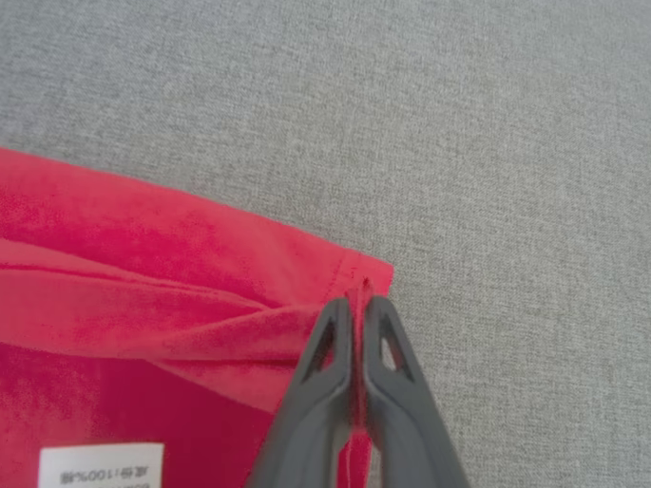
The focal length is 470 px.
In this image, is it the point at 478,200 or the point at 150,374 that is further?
the point at 478,200

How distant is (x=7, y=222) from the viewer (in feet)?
0.461

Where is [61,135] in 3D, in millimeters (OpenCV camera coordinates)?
(-85, -35, 165)

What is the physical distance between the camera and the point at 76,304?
0.425 ft

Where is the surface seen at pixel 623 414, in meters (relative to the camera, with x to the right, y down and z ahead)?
(0.112, 0.063, 0.157)

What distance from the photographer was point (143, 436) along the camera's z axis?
12.8 centimetres

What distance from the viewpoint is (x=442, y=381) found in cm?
15.1

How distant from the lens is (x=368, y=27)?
0.684 ft

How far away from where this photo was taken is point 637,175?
20.3 centimetres

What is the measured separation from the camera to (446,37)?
0.214 meters

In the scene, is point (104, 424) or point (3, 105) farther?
point (3, 105)

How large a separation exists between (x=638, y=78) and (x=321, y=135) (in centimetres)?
17.5

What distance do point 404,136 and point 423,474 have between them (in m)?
0.149

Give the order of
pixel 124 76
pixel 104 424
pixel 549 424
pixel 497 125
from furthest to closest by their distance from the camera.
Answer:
pixel 497 125
pixel 124 76
pixel 549 424
pixel 104 424

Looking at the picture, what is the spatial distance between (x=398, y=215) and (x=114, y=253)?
94mm

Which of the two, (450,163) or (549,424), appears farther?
(450,163)

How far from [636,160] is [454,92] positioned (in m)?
0.092

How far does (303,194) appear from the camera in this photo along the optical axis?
0.556 feet

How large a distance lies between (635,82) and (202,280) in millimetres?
232

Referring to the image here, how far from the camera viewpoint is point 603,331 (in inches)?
6.62

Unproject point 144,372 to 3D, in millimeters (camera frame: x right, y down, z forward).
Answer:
(-51, 37, 134)

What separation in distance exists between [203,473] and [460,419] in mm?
82

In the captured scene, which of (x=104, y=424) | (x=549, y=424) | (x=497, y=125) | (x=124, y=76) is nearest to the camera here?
(x=104, y=424)
